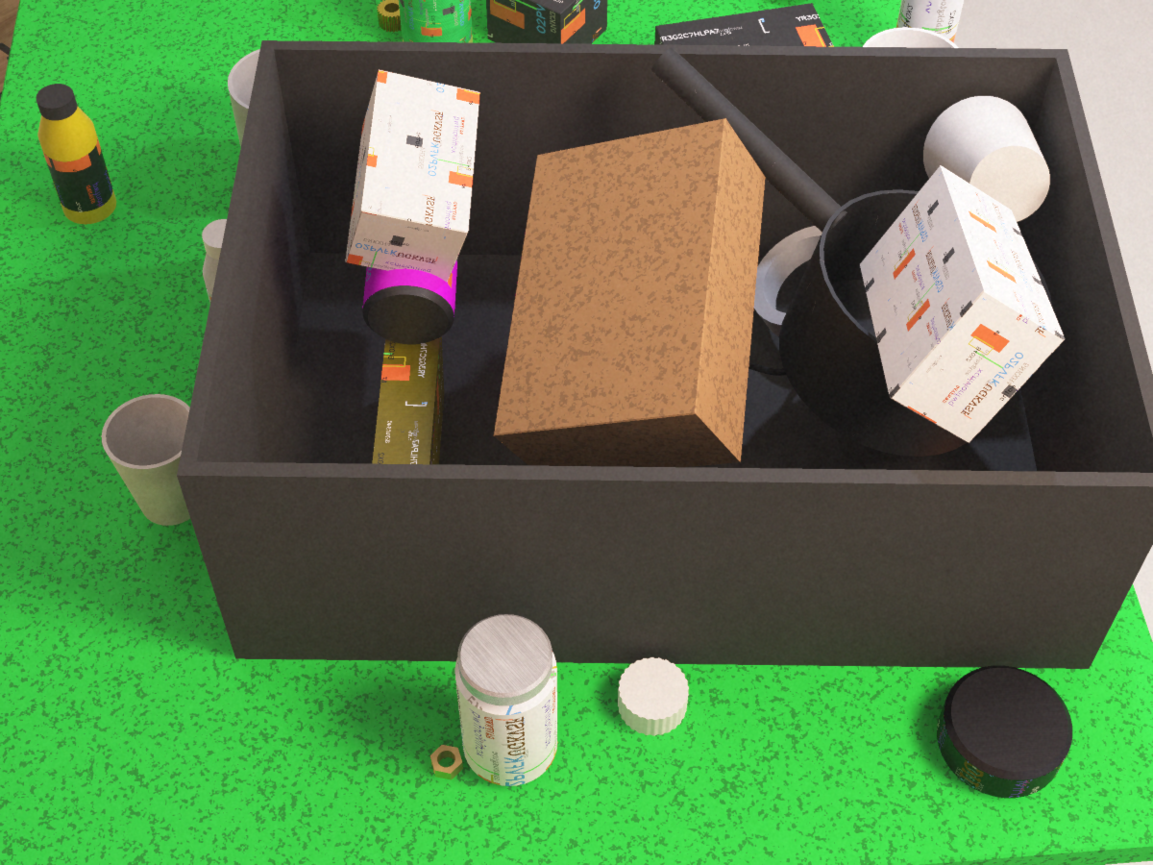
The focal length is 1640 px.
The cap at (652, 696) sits 44 in from the camera.
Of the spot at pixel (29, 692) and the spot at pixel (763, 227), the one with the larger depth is the spot at pixel (763, 227).
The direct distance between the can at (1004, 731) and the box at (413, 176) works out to 22 in.
